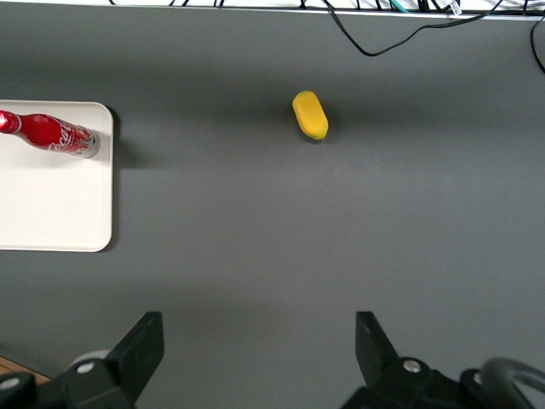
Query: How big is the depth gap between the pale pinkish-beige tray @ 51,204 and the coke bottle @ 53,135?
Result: 116mm
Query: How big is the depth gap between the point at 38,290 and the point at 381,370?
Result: 497mm
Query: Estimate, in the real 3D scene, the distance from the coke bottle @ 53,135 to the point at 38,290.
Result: 307mm
